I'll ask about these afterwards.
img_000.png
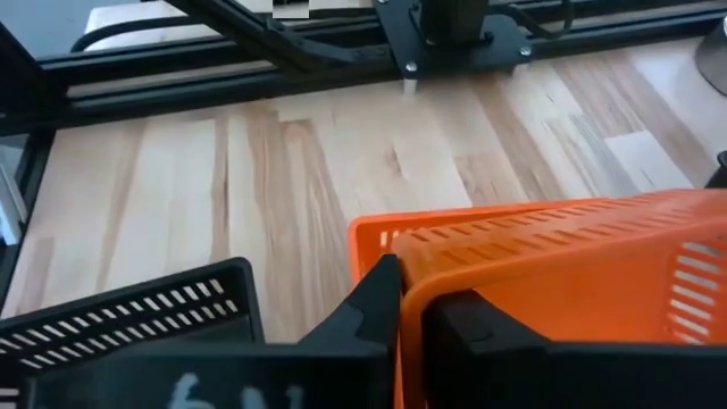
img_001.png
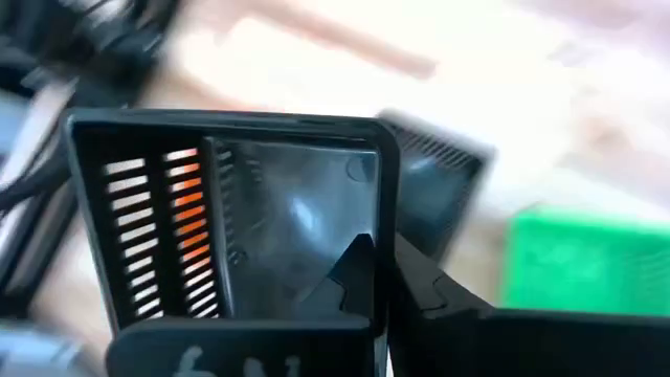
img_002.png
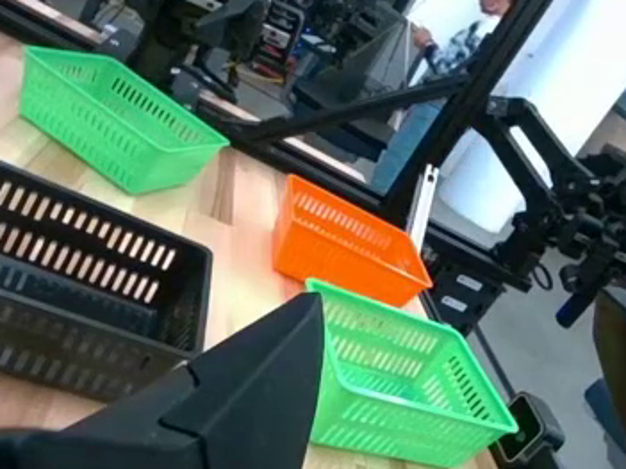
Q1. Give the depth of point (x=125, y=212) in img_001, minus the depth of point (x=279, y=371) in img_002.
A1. 2.0 inches

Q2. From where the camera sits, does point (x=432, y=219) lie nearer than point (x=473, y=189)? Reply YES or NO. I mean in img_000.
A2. YES

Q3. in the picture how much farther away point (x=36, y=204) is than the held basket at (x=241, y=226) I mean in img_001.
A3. 12.9 inches

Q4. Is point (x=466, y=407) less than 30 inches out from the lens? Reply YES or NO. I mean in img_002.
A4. YES

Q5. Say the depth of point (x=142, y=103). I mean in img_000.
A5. 12.9 inches

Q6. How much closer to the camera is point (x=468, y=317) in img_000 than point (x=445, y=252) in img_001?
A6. 11.0 inches

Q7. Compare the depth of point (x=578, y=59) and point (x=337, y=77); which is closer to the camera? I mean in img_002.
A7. point (x=337, y=77)

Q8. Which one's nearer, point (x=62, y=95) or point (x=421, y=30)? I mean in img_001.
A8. point (x=421, y=30)

